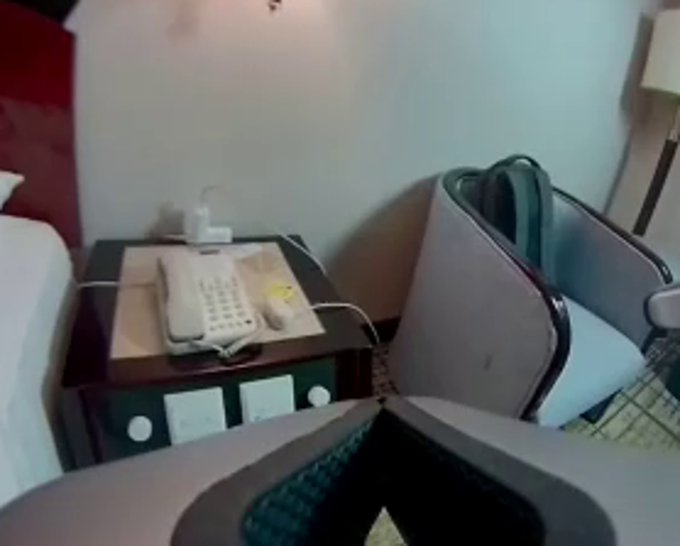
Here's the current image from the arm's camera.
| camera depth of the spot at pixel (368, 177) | 1.032 metres |
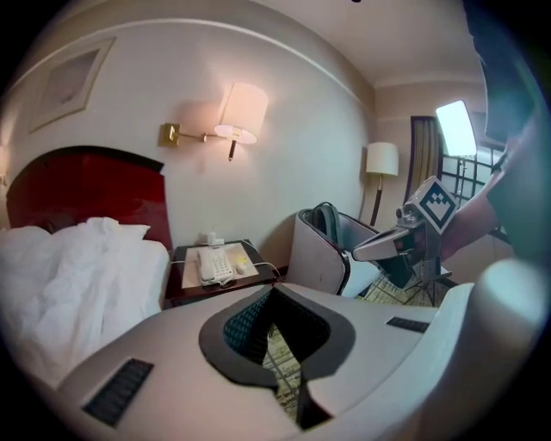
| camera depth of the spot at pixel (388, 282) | 1.202 metres |
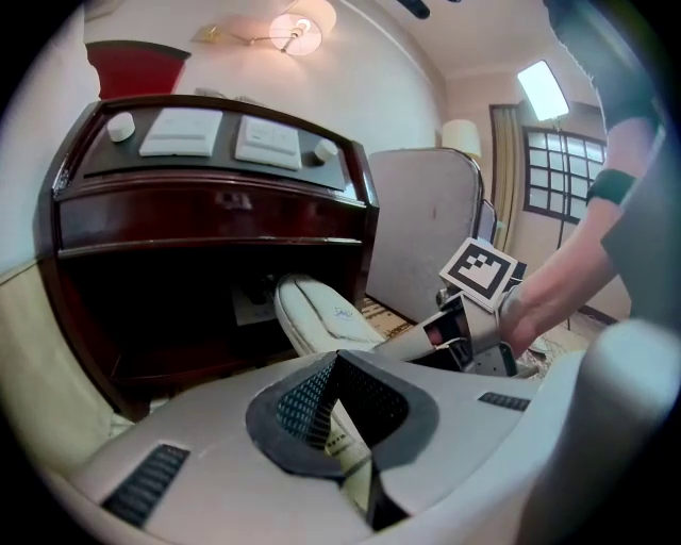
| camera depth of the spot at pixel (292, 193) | 0.191 metres |
